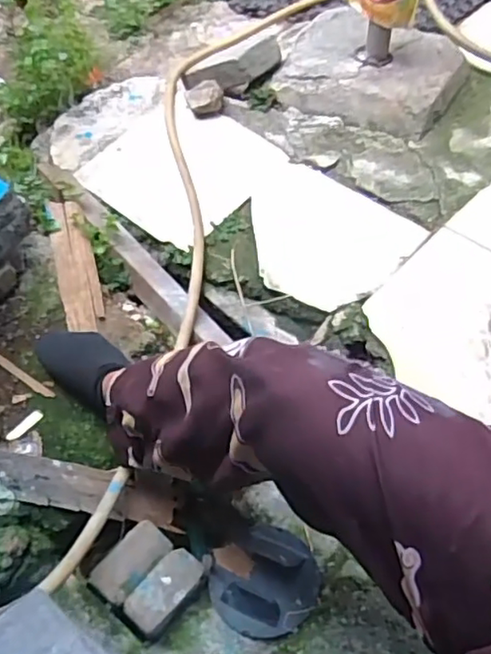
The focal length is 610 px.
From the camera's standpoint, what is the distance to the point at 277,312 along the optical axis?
37.86 inches

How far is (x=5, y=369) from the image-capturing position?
33.98 inches

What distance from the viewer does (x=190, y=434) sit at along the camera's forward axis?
1.818 ft

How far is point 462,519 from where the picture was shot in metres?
0.38

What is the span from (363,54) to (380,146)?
0.19m

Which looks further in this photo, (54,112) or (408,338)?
(54,112)

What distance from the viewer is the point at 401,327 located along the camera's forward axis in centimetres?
87.9

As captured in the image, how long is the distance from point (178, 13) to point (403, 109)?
65.5cm

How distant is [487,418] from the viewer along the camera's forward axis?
2.579 ft

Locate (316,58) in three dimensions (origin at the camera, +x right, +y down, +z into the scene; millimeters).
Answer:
(128, -487, 1161)

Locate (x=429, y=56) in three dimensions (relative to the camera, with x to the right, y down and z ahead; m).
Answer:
(0.330, -0.486, 1.158)

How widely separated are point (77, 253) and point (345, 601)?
632mm

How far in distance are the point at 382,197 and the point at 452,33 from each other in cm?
45.2

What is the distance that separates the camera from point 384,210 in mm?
1019

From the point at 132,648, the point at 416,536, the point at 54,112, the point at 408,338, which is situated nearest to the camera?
the point at 416,536

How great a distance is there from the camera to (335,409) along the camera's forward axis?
0.40 meters

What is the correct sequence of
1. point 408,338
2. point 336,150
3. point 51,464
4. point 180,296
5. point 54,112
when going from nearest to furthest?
1. point 51,464
2. point 408,338
3. point 180,296
4. point 336,150
5. point 54,112

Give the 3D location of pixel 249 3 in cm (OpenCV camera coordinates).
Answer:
(0.7, -74.6, 147.6)

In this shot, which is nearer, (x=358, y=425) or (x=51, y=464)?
(x=358, y=425)

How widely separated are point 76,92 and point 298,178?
1.655 ft

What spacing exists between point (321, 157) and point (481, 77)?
1.173 feet

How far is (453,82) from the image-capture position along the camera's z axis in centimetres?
114.2

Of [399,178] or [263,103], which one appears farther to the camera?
[263,103]
